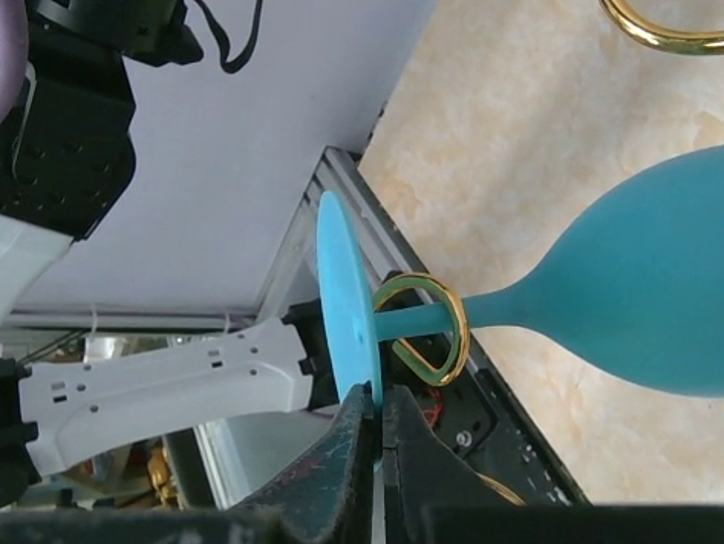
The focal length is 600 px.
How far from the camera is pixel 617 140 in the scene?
0.42 m

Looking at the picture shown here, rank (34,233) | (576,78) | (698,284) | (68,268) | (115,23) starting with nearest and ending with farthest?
1. (698,284)
2. (115,23)
3. (34,233)
4. (576,78)
5. (68,268)

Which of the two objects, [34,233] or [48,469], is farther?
[48,469]

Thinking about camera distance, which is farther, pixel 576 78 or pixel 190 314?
pixel 190 314

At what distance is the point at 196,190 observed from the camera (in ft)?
2.37

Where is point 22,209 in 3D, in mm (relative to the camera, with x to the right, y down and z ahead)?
(-144, -26, 264)

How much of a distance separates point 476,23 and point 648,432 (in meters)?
0.38

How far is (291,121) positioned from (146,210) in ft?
0.65

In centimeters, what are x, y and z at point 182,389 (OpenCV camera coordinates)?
(-12.6, 8.4, 42.8)

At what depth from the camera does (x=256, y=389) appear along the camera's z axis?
450 millimetres

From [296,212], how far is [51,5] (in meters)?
0.58

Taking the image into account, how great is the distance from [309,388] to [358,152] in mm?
394

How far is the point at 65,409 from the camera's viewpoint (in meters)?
0.40

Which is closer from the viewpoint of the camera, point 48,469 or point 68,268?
point 48,469

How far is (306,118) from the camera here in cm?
71.4

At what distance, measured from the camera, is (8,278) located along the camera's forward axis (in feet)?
0.95

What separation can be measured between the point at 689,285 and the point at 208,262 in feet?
2.35

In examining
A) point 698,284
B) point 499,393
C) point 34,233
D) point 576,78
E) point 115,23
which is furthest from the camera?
point 499,393

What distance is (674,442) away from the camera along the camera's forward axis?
37.4cm

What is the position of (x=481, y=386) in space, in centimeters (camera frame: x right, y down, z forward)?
(10.5, 10.1, 51.6)

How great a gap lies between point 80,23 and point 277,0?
42.5 centimetres

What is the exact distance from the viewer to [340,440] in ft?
0.33

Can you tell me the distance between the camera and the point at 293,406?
465 millimetres
